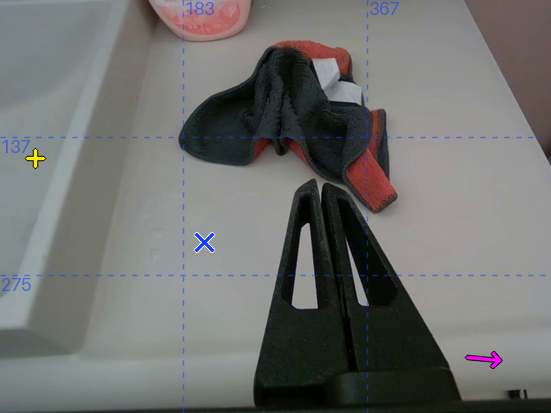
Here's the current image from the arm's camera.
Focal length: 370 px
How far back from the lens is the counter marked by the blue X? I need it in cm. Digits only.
28.9
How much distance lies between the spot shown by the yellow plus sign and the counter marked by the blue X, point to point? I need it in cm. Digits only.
24.5
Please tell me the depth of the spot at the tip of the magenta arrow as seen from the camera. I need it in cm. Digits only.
23.1
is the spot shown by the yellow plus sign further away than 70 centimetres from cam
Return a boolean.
false
